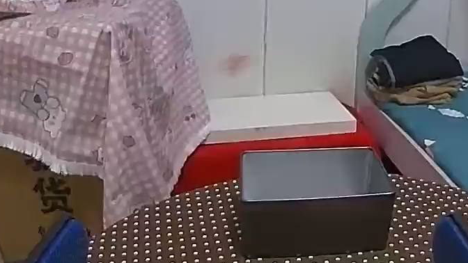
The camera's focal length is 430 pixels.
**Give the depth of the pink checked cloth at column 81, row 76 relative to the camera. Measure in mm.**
818 mm from the camera.

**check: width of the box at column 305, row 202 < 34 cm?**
Yes.

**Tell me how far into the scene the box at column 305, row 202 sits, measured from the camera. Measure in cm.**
Maybe 37.5 cm.

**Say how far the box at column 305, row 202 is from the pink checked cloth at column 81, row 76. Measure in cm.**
The distance is about 61.6 cm.

